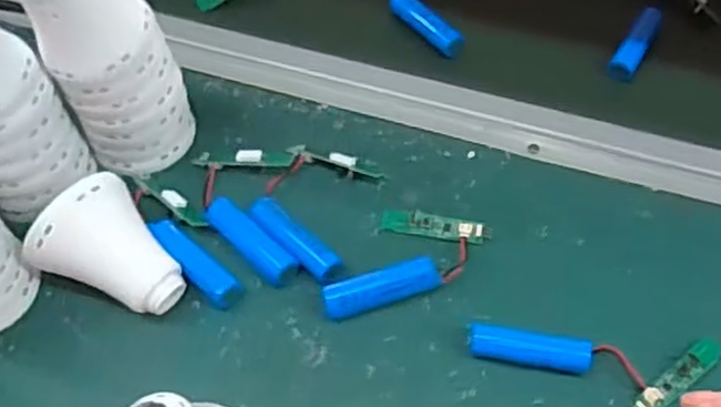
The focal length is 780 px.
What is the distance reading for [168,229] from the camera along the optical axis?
48.6 centimetres

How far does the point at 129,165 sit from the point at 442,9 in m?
0.254

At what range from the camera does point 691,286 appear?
0.455 m

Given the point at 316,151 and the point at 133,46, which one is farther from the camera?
the point at 316,151

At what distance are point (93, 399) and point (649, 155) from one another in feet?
1.207

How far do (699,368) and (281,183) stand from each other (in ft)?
0.910

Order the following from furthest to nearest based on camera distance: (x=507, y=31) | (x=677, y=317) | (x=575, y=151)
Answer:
(x=507, y=31)
(x=575, y=151)
(x=677, y=317)

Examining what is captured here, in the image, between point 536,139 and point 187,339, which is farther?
point 536,139

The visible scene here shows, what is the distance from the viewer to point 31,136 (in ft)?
1.545

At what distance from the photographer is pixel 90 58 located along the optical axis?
451 millimetres

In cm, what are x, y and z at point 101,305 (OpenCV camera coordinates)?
(-14.9, 6.0, 48.1)

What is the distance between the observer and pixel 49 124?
1.567ft

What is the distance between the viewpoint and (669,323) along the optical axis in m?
0.447

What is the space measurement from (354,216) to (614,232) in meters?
0.164

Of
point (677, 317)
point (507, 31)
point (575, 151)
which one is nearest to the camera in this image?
point (677, 317)

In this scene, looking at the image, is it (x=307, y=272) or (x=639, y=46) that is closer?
(x=307, y=272)

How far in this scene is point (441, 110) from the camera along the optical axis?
0.548 m

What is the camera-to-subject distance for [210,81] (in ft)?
1.879

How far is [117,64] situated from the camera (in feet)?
1.503

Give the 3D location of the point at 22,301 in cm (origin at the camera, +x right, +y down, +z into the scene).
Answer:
(-19.1, 5.6, 47.9)

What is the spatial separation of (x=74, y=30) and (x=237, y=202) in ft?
0.438

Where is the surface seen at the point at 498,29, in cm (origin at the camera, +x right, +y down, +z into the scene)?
(10.6, -13.2, 58.3)

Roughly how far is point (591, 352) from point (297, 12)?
34.7cm
